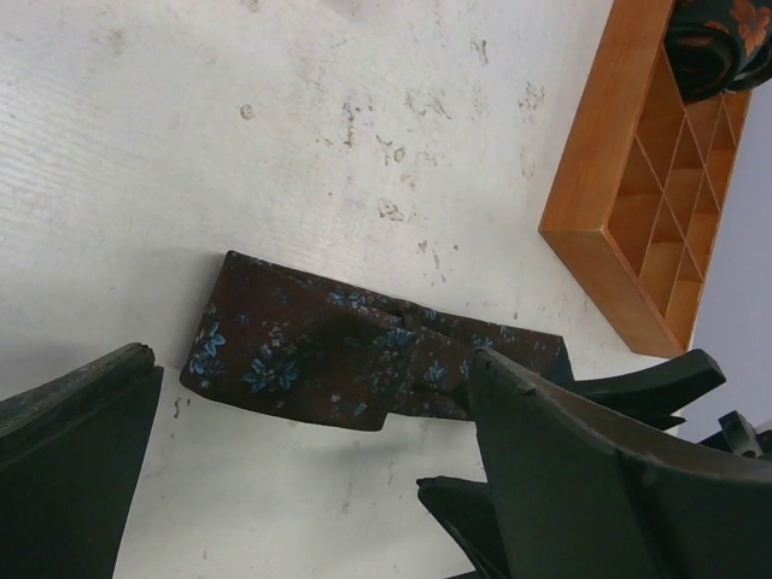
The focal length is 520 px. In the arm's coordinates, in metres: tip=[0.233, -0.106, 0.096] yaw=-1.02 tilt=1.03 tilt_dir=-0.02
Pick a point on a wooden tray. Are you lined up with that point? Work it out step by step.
Wooden tray: pixel (630, 220)
Going straight down, the gripper lands at: (206, 330)
Error right in the picture ≈ 0.398 m
Error up in the picture ≈ 0.059 m
Picture right, in the arm's axes = (cos(yaw), sin(yaw)) = (cos(-1.02), sin(-1.02)) = (0.523, -0.852)
Picture up, in the arm's axes = (-sin(yaw), cos(yaw)) = (0.852, 0.523)
Move = error right · picture right + error up · picture up = 0.398 · (0.523, -0.852) + 0.059 · (0.852, 0.523) = (0.258, -0.308) m
New position = tip + move = (0.233, -0.106) + (0.258, -0.308) = (0.491, -0.414) m
Length of the move = √(0.258² + (-0.308)²) = 0.402 m
Lined up (within 0.02 m)? 0.402 ≥ 0.02, so no
